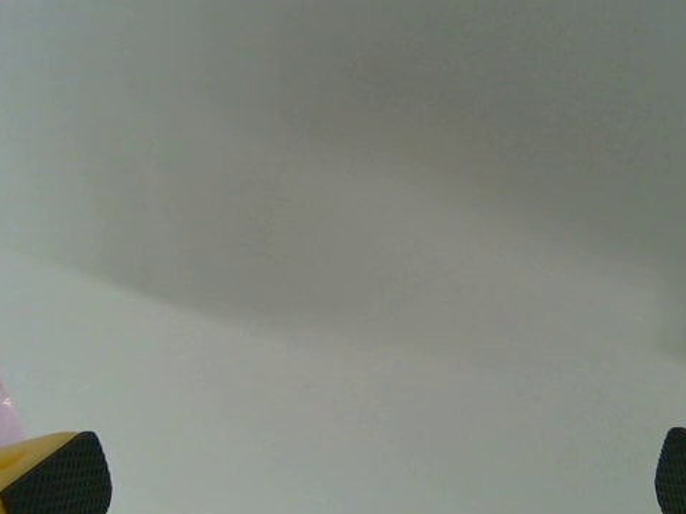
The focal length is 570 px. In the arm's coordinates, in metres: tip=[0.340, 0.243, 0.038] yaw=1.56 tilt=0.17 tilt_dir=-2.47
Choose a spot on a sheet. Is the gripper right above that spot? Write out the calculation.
Sheet: pixel (394, 259)
Where the gripper would land: (393, 375)
Offset right in the picture ≈ 0.001 m
Offset up in the picture ≈ 0.026 m
Picture right, in the arm's axes = (cos(yaw), sin(yaw)) = (cos(1.56), sin(1.56)) = (0.011, 1.000)
Picture up, in the arm's axes = (-sin(yaw), cos(yaw)) = (-1.000, 0.011)
Move = offset right · picture right + offset up · picture up = 0.001 · (0.011, 1.000) + 0.026 · (-1.000, 0.011) = (-0.026, 0.001) m
New position = tip + move = (0.340, 0.243) + (-0.026, 0.001) = (0.314, 0.244) m
Length of the move = √((-0.026)² + 0.001²) = 0.026 m
Lined up (within 0.02 m)? 0.026 ≥ 0.02, so no
